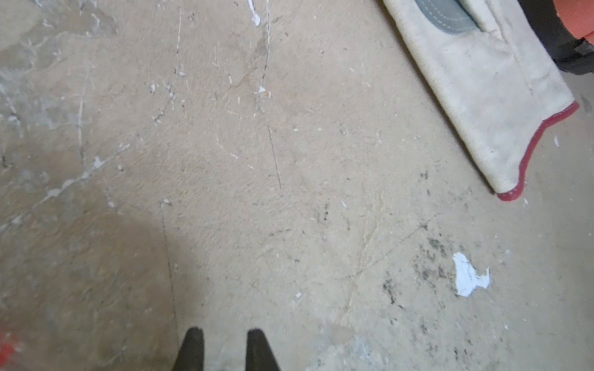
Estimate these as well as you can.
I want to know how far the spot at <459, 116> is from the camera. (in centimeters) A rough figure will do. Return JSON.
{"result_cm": 21}
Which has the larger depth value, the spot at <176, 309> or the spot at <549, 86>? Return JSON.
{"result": "spot at <549, 86>"}
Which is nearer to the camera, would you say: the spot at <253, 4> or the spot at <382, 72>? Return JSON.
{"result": "spot at <253, 4>"}
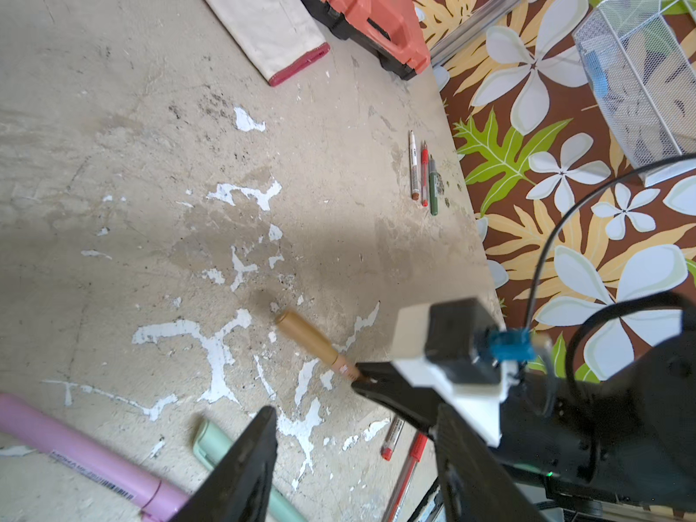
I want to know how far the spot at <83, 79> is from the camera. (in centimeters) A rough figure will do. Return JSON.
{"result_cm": 18}
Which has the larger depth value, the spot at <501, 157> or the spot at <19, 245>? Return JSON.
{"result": "spot at <501, 157>"}
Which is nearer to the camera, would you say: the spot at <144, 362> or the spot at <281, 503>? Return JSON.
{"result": "spot at <144, 362>"}
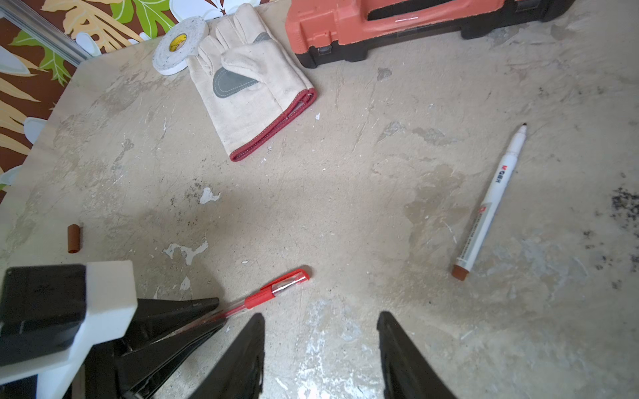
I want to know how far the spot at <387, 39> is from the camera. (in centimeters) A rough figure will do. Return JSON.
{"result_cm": 23}
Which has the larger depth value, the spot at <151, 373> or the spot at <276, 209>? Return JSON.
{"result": "spot at <276, 209>"}
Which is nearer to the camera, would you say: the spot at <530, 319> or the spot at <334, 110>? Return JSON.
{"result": "spot at <530, 319>"}
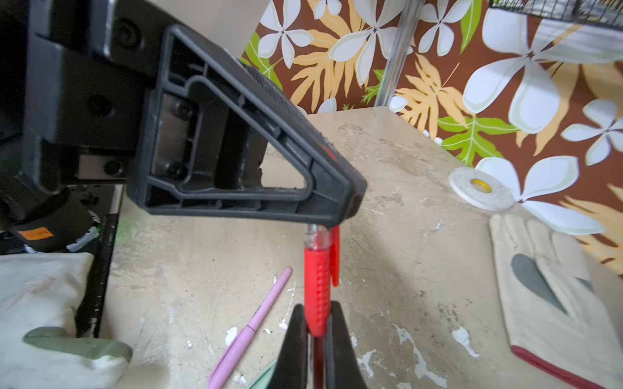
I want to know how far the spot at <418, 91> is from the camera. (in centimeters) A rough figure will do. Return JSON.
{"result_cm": 65}
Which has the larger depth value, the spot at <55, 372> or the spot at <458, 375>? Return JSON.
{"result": "spot at <458, 375>"}
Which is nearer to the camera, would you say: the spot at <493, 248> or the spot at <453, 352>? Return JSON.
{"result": "spot at <453, 352>"}
